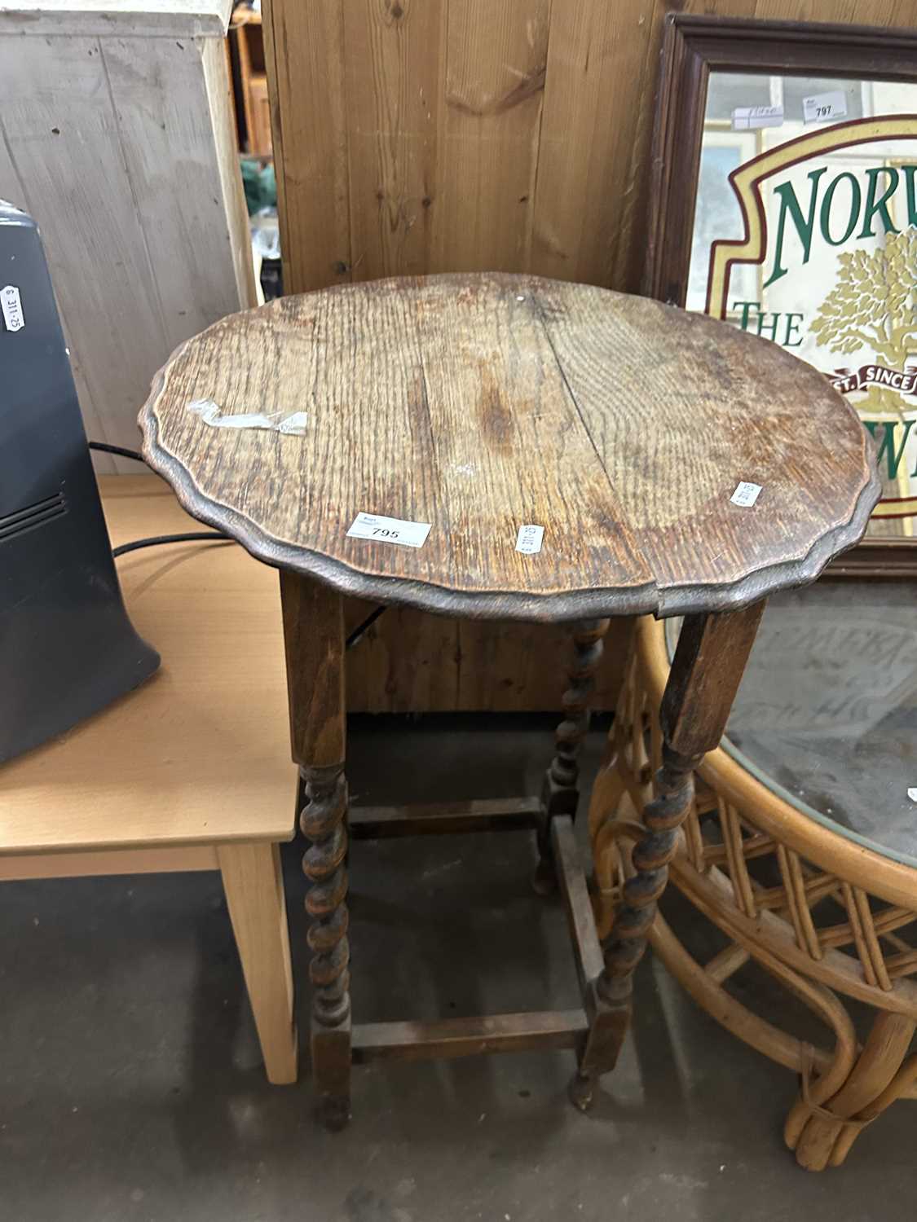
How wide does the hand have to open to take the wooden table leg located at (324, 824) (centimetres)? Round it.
4 cm
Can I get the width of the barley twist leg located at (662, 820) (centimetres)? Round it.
4 cm
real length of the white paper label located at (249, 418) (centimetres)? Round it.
10 cm
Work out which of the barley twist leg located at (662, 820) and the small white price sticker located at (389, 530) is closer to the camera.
The small white price sticker
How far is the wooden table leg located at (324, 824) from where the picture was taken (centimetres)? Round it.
113 cm
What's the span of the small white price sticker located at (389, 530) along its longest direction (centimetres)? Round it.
6 cm
